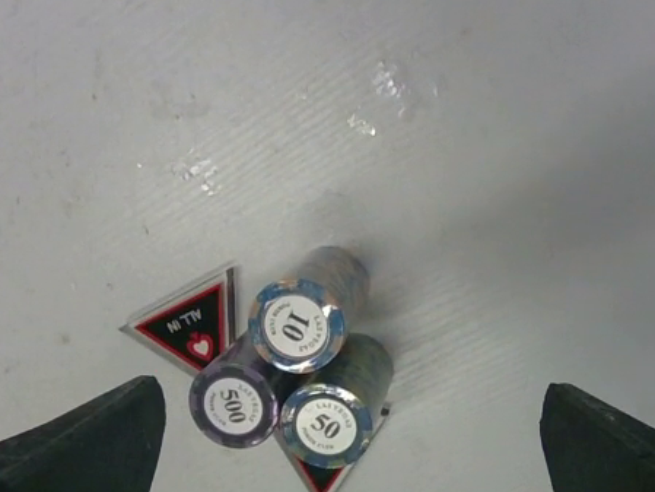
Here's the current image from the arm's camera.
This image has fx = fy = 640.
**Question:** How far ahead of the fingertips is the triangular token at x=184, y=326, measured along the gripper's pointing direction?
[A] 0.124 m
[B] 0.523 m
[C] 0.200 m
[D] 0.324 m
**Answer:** A

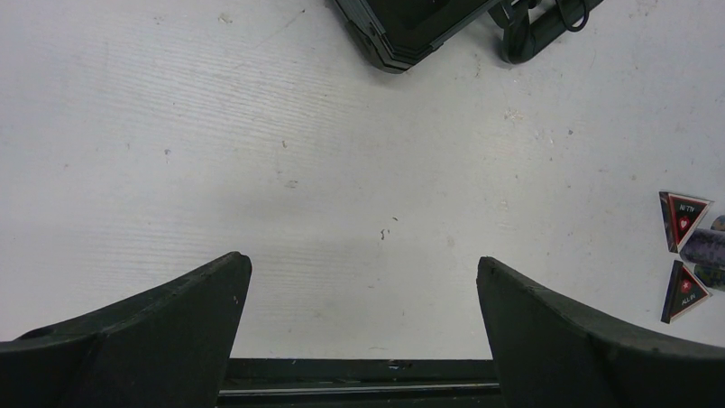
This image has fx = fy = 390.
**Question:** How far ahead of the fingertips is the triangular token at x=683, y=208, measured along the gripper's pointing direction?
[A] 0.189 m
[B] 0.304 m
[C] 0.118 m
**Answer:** A

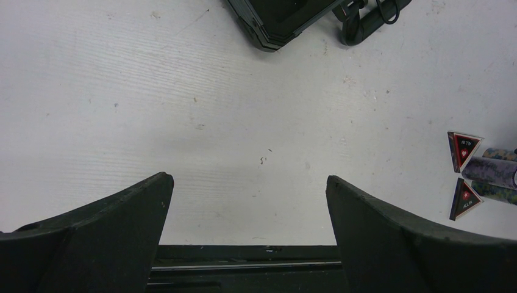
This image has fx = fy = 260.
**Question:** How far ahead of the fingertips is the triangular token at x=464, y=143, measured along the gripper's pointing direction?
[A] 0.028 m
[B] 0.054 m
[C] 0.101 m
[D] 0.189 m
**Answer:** D

